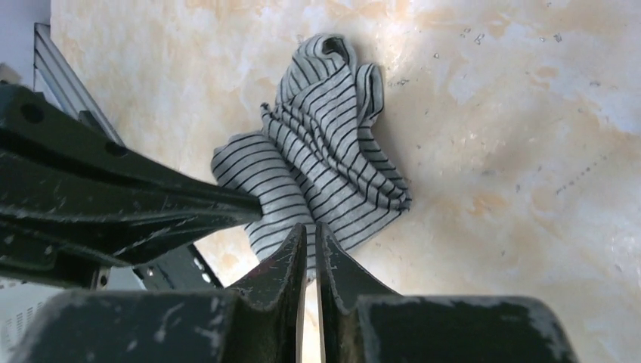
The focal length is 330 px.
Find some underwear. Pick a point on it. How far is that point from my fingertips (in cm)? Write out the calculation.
Where the fingertips would meet: at (312, 229), depth ~ 14.9 cm
Underwear: at (325, 166), depth ~ 17.4 cm
Forward = object depth - fingertip depth = 17.4 - 14.9 = 2.5 cm
Right of the fingertips ~ 0.6 cm
Down from the fingertips ~ -3.0 cm
Straight-line distance = sqrt(forward**2 + right**2 + down**2) = sqrt(2.5**2 + 0.6**2 + (-3.0)**2) = 4.0 cm
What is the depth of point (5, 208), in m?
0.109
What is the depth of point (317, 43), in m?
0.171
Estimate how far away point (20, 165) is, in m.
0.116
